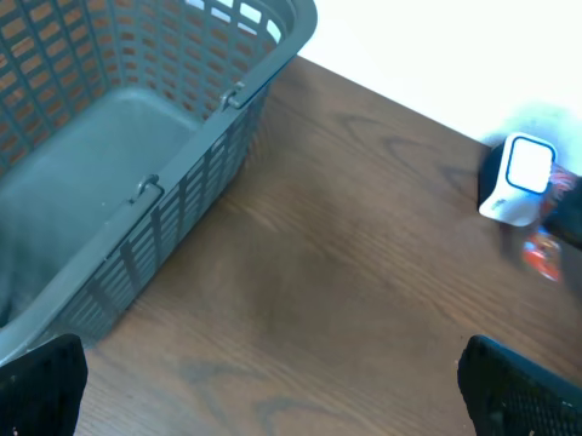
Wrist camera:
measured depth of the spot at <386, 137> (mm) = 683
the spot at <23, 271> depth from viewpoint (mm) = 437
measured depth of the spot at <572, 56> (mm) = 559
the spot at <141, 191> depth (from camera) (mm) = 243
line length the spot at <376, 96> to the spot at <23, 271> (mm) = 614
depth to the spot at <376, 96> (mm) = 723
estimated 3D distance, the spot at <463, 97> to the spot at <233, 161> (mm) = 441
